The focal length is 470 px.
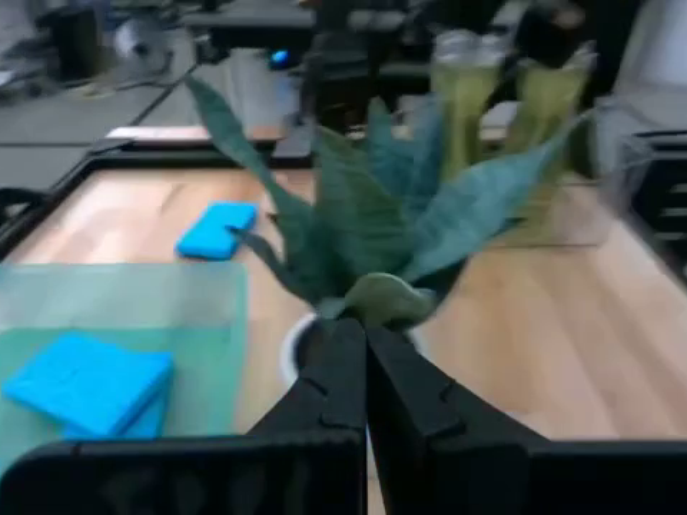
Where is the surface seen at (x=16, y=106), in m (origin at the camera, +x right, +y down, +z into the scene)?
(-2.449, -1.131, 3.350)

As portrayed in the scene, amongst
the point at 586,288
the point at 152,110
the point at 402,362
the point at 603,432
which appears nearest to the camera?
the point at 402,362

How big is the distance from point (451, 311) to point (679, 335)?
0.193 metres

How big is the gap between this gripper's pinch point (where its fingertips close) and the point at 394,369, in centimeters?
3.1

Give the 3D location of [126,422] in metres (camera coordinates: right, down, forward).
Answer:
(-0.149, 0.114, 0.310)

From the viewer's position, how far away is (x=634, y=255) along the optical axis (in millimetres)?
504

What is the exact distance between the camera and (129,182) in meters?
0.636

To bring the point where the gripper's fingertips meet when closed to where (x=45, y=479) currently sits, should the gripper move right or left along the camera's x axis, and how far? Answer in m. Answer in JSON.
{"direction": "left", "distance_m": 0.029}

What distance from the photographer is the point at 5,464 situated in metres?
0.300

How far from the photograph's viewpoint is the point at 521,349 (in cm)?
39.2

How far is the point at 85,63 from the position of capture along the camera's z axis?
3.571 m

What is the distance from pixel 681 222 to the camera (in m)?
0.714

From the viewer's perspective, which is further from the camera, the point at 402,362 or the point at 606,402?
the point at 606,402

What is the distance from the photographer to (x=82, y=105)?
3352 millimetres

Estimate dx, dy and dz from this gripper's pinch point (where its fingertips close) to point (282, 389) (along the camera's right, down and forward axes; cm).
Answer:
(-5.3, 8.2, 24.6)

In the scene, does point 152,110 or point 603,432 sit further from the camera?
point 152,110

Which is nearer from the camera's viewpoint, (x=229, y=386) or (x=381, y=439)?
(x=381, y=439)

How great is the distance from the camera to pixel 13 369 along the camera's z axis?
1.201ft

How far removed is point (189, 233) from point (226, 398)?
225 mm

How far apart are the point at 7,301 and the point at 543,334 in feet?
1.649

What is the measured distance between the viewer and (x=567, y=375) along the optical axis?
0.371m

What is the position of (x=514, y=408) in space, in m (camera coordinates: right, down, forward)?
(0.126, 0.112, 0.345)

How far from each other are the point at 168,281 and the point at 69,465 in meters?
0.458

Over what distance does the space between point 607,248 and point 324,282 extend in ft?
1.313

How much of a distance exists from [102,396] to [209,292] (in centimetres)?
15.0

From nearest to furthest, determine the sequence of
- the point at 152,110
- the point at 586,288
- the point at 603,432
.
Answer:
the point at 603,432 → the point at 586,288 → the point at 152,110

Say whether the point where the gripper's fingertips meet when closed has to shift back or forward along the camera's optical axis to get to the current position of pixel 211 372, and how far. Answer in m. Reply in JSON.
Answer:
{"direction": "forward", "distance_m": 0.260}
